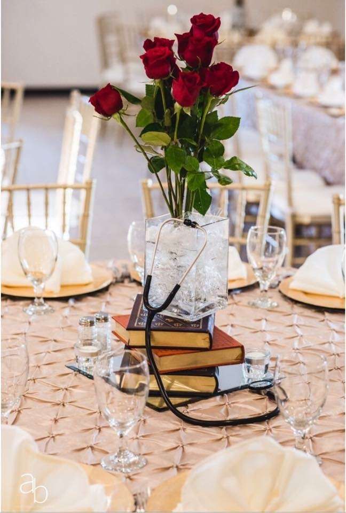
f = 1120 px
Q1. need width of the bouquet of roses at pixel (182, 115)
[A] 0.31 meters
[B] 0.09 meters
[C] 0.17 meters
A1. [A]

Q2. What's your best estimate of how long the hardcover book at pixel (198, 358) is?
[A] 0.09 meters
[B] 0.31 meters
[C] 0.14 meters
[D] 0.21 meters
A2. [D]

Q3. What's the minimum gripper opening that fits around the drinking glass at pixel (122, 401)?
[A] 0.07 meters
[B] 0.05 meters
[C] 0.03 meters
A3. [A]

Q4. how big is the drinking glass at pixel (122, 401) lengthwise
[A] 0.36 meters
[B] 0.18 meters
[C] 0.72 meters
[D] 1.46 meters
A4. [B]

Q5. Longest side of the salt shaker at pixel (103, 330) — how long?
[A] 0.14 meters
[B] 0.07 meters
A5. [B]

